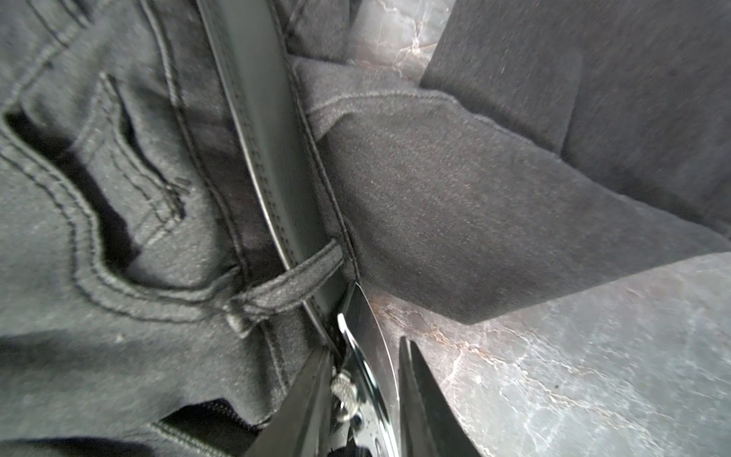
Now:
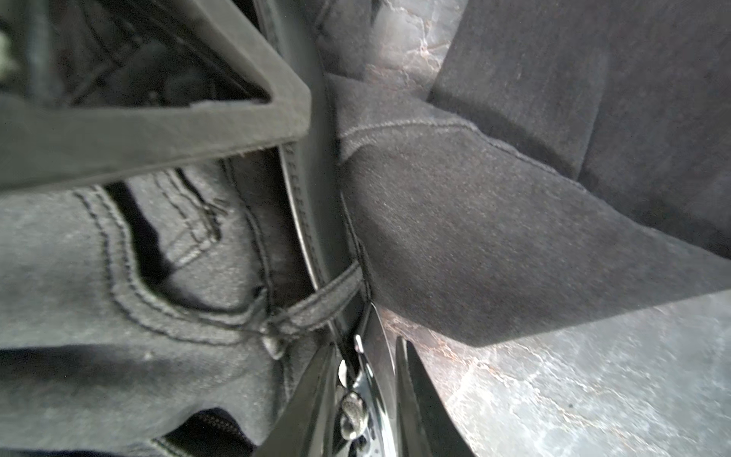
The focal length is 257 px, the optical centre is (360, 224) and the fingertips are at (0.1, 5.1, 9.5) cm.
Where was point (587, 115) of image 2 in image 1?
[565, 107]
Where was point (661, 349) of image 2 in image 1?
[638, 330]
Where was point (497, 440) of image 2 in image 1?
[487, 422]
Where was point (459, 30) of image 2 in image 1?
[447, 26]
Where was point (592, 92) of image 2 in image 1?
[570, 87]
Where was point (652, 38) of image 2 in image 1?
[623, 39]
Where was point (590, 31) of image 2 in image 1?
[567, 30]
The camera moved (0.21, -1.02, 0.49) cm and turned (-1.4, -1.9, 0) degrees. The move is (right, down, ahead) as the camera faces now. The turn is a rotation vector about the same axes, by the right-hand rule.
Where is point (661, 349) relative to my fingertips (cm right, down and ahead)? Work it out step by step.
Match in image 1: (638, 330)
Lens distortion: small
With the camera's turn undone = (638, 330) rotated by (1.4, 1.9, 0) degrees = (654, 327)
Parallax in y = 327 - 349 = -22 px
Pixels from centre = 327 - 224 = 103 px
Depth = (focal length · move down - pixels from centre · move ahead) / parallax = (257 · (-1.02) - 103 · 0.49) / (-22) = (-262.14 - 50.47) / (-22) = -312.61 / (-22) = 14.2 cm
Right of the camera ≈ 16.7 cm
Down from the camera ≈ 6.5 cm
From the fingertips = (right, down, depth) - fingertips = (16.7, 6.5, 14.2) - (0.1, 5.1, 9.5) = (16.6, 1.4, 4.7) cm
Is that point where the fingertips would close? no
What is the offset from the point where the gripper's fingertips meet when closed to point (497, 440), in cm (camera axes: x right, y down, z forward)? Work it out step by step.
Match in image 1: (487, 422)
Lens distortion: small
With the camera's turn undone = (487, 422) rotated by (1.4, 1.9, 0) degrees = (495, 415)
Parallax in y = 415 - 440 = -25 px
Pixels from centre = 415 - 224 = 191 px
Depth = (focal length · move down - pixels from centre · move ahead) / parallax = (257 · (-1.02) - 191 · 0.49) / (-25) = (-262.14 - 93.59) / (-25) = -355.73 / (-25) = 14.2 cm
Right of the camera ≈ 7.6 cm
Down from the camera ≈ 11.2 cm
From the fingertips = (right, down, depth) - fingertips = (7.6, 11.2, 14.2) - (0.1, 5.1, 9.5) = (7.5, 6.1, 4.7) cm
Is that point where the fingertips would close? no
